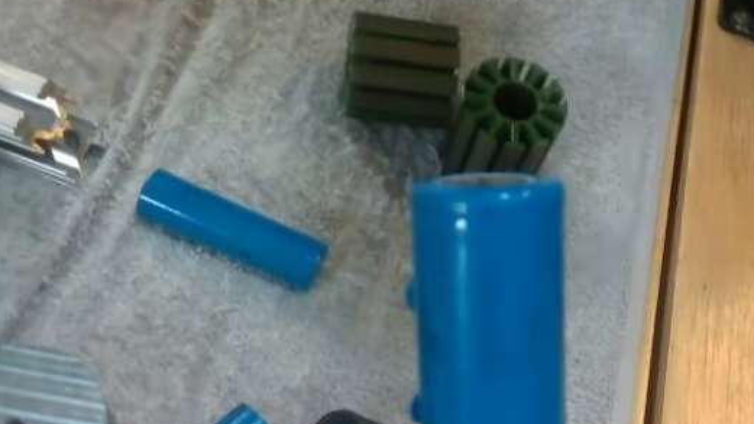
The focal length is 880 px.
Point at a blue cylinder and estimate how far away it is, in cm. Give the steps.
Position in the image: (488, 230)
Endpoints: (422, 390), (564, 389)
Apparent size = sqrt((564 - 422)^2 + (390 - 389)^2) = 142 px
Real size: about 1.4 cm
Depth = focal length * real size / apparent size = 880 * 1.4 / 142 = 8.7 cm
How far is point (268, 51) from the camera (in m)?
0.356
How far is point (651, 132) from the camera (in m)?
0.382
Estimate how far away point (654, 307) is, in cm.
34.6
